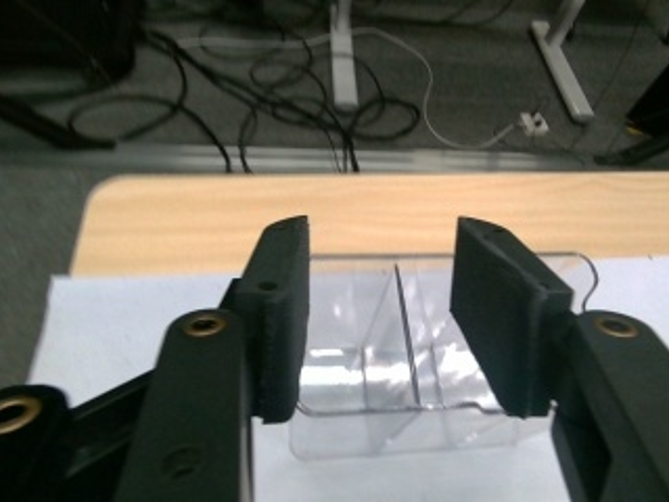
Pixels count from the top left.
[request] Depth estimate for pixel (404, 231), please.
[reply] 328 mm.
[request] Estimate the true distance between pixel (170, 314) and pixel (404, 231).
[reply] 167 mm.
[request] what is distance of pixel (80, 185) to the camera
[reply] 1065 mm.
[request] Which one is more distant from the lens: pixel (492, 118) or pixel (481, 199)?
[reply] Pixel (492, 118).
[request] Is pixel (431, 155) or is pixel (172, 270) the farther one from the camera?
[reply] Pixel (431, 155).
